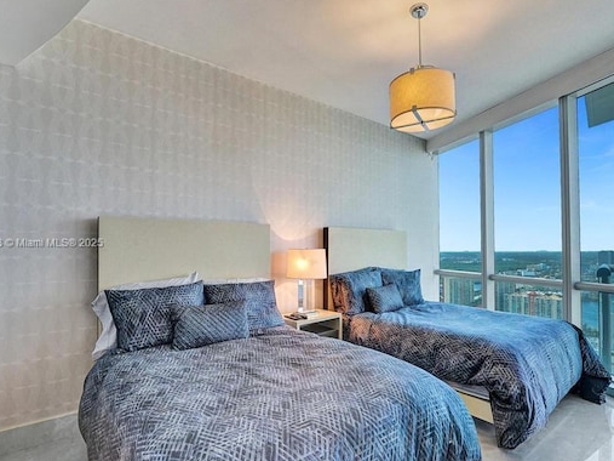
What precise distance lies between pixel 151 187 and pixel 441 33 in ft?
8.22

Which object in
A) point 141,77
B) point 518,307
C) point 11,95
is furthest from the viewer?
point 518,307

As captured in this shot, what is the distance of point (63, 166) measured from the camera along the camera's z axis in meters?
2.58

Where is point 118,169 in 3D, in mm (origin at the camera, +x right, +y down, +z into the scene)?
(-1398, -448, 2781)

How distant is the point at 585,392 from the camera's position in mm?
2670

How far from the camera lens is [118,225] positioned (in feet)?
8.78

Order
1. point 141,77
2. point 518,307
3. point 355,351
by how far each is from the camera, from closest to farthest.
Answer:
point 355,351, point 141,77, point 518,307

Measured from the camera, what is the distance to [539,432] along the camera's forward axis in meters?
2.27

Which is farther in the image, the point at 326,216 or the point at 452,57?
the point at 326,216

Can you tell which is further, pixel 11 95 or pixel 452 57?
pixel 452 57

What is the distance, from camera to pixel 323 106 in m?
4.01

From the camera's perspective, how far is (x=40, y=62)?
8.38 ft

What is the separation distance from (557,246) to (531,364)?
168cm

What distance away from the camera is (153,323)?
2.30 metres

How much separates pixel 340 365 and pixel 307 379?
228mm

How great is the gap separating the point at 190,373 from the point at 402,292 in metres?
2.58

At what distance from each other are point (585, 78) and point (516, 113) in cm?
72

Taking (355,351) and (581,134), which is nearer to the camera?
(355,351)

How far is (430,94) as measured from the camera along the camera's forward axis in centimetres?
221

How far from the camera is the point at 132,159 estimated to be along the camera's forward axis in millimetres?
2843

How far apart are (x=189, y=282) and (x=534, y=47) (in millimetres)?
3343

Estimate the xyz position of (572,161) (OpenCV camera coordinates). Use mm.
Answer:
(2539, -650, 3233)

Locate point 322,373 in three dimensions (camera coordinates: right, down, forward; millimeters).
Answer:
(80, 691, 1686)
